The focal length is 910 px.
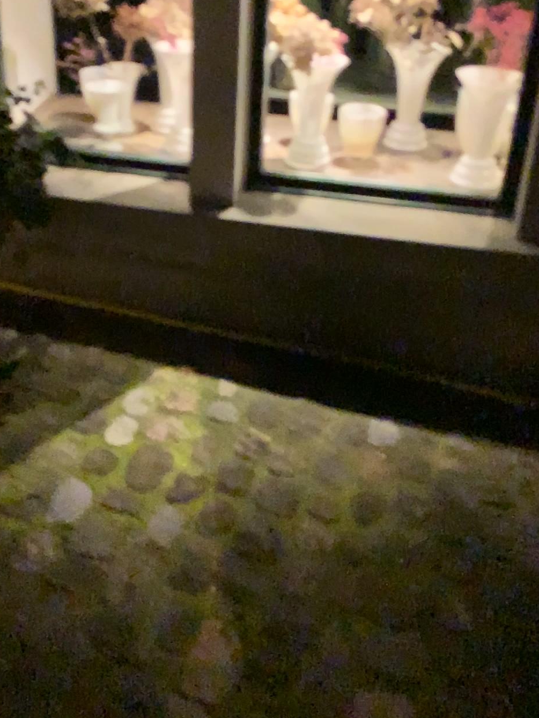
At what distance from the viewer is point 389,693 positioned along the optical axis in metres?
1.60

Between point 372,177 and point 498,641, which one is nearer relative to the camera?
point 498,641

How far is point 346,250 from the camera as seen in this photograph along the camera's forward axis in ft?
7.38

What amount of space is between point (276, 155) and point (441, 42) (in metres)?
0.66

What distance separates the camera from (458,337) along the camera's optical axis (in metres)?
2.34

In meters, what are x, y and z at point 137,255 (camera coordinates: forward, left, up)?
(2.39, 0.35, 0.28)

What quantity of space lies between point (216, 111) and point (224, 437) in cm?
80

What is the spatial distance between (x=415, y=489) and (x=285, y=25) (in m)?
1.18

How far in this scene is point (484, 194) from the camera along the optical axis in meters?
2.38

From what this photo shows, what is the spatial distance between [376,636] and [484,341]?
905 mm

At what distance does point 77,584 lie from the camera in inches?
67.2

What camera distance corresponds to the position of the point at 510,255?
217 centimetres

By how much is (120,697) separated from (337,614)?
16.8 inches

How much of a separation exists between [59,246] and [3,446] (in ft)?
2.18

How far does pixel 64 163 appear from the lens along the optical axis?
214 centimetres

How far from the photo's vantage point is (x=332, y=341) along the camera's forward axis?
2411mm

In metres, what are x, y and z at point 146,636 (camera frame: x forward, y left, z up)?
(1.63, 0.22, -0.48)

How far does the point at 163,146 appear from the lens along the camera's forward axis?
9.35 ft

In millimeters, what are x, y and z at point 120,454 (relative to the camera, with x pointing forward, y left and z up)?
(2010, 328, -210)
